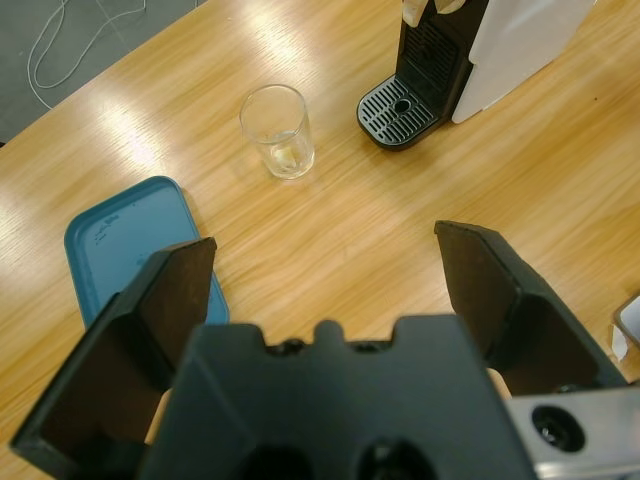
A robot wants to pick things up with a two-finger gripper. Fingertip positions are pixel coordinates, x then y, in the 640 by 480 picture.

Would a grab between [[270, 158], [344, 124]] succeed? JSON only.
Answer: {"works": false, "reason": "finger_hits_object"}

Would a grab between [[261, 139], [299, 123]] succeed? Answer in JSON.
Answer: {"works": false, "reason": "too_narrow"}

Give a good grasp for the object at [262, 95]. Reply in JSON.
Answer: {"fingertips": [[242, 143], [315, 112]]}

